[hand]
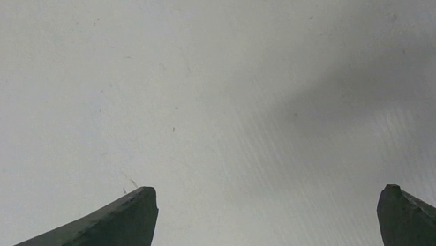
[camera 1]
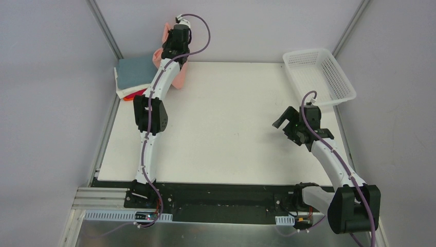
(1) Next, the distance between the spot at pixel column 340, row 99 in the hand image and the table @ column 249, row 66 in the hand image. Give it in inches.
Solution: 2.4 in
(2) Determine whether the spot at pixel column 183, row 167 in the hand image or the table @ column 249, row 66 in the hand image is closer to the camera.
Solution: the table @ column 249, row 66 in the hand image
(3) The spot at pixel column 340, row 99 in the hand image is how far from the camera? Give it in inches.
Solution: 8.2 in
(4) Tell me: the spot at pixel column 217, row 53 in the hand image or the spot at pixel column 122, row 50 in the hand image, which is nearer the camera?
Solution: the spot at pixel column 217, row 53 in the hand image
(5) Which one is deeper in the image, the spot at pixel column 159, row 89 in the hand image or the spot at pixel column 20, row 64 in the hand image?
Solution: the spot at pixel column 20, row 64 in the hand image
